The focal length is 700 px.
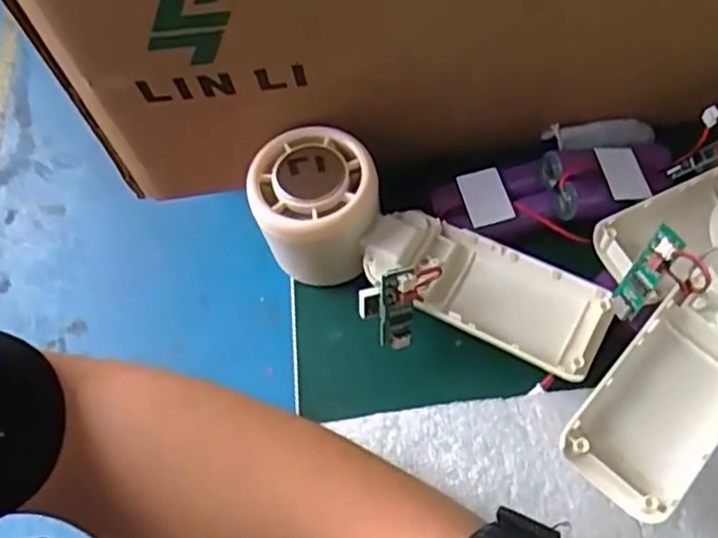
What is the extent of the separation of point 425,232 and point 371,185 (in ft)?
0.105

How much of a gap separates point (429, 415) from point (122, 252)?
3.479 ft

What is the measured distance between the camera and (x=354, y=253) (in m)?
0.317

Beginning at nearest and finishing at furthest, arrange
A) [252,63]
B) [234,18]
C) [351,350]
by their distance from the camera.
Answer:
1. [234,18]
2. [252,63]
3. [351,350]

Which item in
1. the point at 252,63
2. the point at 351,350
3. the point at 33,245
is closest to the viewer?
the point at 252,63

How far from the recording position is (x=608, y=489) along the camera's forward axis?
0.777 ft

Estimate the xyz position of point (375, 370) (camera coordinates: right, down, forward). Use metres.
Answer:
(0.008, 0.046, 0.319)

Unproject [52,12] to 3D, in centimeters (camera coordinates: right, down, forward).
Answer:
(-10.8, -9.1, 25.9)

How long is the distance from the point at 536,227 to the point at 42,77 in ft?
4.597

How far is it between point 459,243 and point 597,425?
105 millimetres

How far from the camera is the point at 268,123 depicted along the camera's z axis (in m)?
0.322

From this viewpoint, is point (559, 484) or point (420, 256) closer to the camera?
point (559, 484)

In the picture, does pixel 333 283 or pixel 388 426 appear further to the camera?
pixel 333 283

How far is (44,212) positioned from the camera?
1245 millimetres

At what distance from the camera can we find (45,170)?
131.2cm

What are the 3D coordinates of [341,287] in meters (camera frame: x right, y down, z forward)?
(-0.008, 0.009, 0.339)

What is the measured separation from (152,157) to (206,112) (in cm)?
4.8

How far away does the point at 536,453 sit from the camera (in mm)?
283

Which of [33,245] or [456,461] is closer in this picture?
[456,461]

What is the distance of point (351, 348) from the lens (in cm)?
32.5

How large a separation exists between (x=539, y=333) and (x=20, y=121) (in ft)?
4.297

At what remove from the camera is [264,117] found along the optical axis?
0.317m

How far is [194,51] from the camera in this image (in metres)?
0.273
